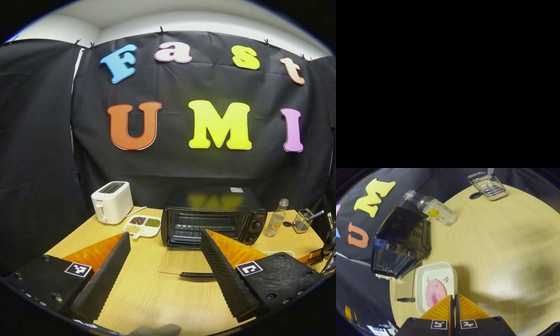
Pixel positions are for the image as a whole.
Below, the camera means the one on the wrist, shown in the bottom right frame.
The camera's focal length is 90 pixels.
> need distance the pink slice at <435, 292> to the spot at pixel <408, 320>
It comes to 12.5 centimetres.
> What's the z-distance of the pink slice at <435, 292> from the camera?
Depth: 17.8 centimetres.
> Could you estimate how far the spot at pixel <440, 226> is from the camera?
The depth is 34.6 centimetres.
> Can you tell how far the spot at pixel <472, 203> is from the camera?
It's about 27.0 centimetres away.
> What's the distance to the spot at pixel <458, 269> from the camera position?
The depth is 21.4 centimetres.
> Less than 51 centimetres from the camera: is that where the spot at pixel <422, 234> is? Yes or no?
Yes.
